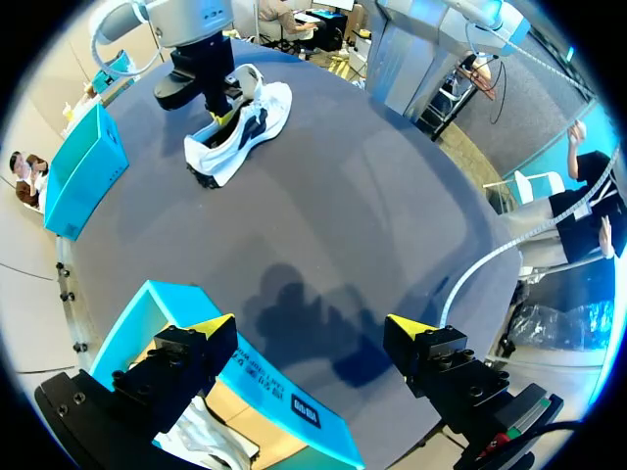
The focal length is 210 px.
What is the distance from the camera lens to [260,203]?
1.200 feet

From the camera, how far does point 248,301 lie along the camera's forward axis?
321 millimetres

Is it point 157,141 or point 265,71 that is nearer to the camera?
point 157,141

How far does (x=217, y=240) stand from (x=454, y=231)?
491mm

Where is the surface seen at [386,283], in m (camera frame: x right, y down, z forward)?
(0.133, 0.078, 0.348)

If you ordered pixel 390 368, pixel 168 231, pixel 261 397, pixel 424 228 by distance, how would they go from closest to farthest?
pixel 261 397
pixel 390 368
pixel 168 231
pixel 424 228

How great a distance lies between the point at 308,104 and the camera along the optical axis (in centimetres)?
44.5

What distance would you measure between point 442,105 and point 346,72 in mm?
1033

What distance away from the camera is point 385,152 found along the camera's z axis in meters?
0.423

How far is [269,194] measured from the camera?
372 mm

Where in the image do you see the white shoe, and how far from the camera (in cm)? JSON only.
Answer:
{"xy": [239, 132], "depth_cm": 31.6}

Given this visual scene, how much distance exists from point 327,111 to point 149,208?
475 mm

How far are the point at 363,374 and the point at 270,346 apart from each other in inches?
6.76

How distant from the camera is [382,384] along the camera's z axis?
0.978ft

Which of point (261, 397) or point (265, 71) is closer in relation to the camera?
point (261, 397)

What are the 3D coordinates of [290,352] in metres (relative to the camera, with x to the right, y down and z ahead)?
(-0.035, 0.185, 0.305)

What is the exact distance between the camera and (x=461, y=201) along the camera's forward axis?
0.413 metres

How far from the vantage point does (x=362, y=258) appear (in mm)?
356

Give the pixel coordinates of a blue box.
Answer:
[84, 171]
